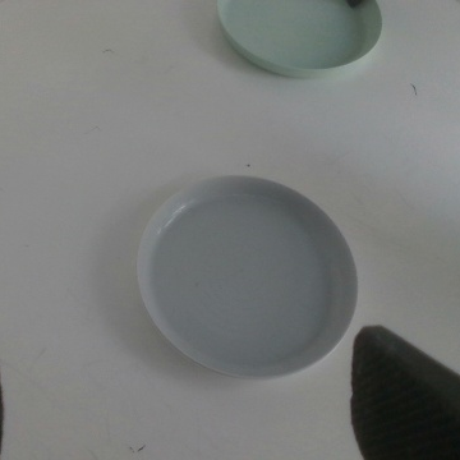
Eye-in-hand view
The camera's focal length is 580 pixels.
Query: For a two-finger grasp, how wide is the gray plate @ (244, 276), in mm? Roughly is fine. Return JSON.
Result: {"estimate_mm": 183}
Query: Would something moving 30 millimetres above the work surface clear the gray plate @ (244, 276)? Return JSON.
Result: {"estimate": true}
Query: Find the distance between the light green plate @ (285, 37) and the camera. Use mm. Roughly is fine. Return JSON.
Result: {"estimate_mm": 677}
